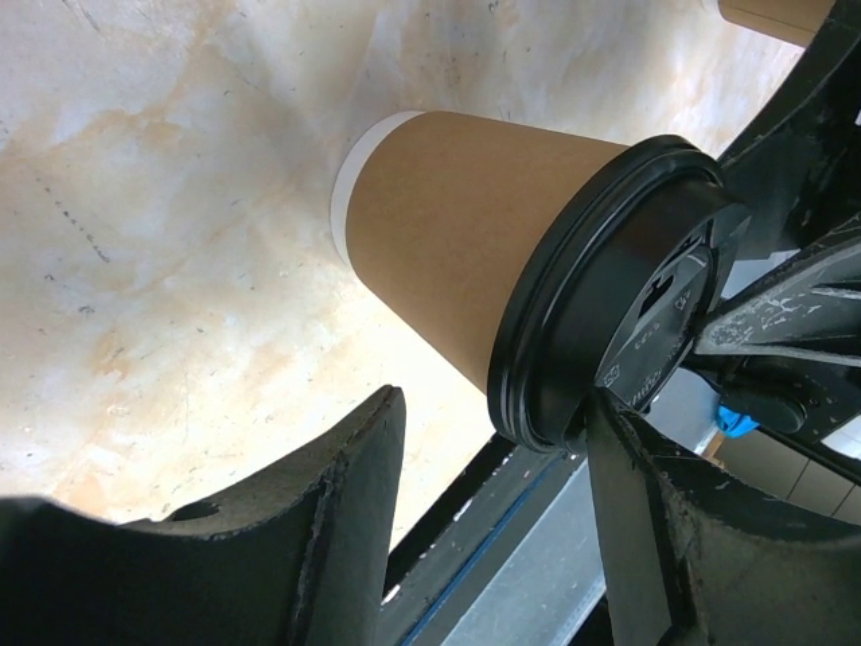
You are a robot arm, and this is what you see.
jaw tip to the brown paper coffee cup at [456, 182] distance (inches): 2.2
